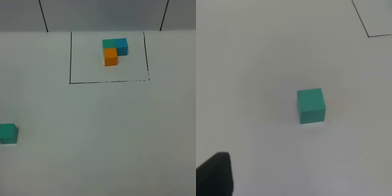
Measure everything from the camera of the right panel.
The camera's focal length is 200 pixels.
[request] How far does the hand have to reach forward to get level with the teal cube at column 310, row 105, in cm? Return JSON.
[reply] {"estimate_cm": 15.0}
